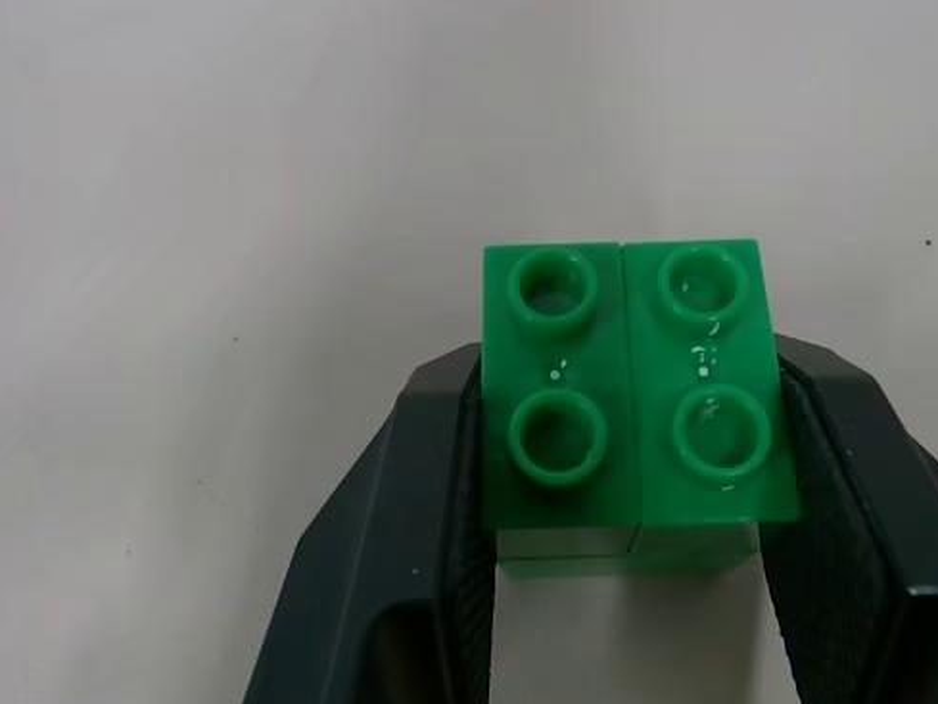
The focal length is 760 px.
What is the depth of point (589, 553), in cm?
8.9
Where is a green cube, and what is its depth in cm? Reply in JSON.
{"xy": [637, 336], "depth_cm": 8.3}
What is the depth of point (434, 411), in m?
0.075
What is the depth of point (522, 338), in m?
0.084
